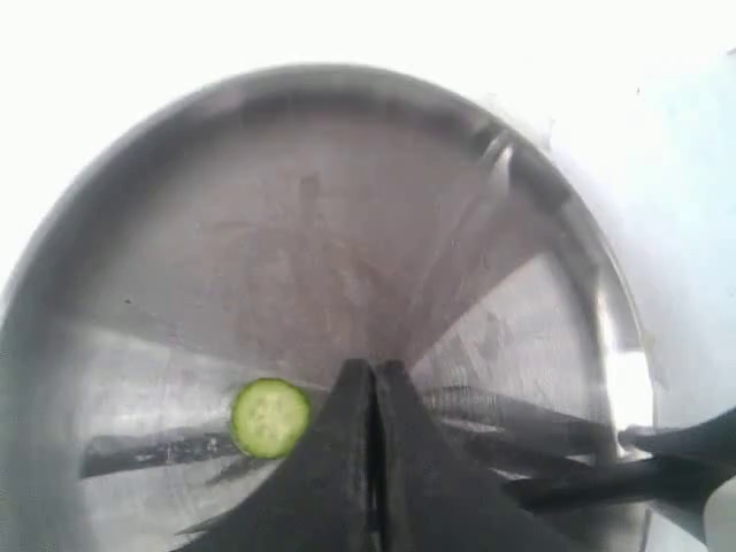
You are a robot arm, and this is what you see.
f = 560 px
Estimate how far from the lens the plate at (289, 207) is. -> 21.8 cm
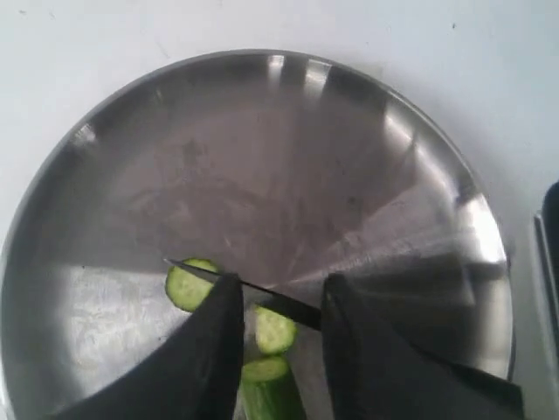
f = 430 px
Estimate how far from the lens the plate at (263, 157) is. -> 24.7 cm
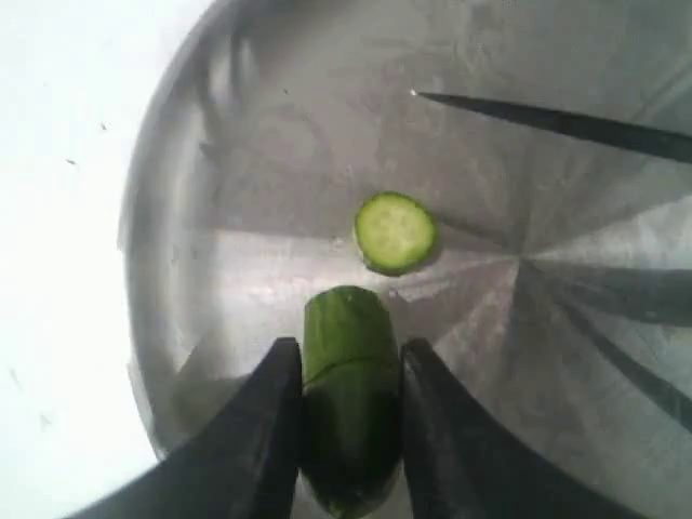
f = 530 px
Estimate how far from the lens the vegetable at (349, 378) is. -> 10.5 cm
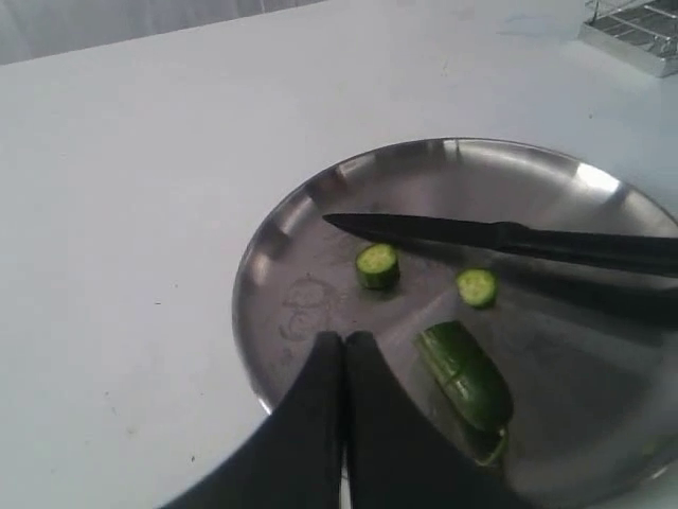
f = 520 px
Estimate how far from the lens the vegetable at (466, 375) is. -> 23.2 cm
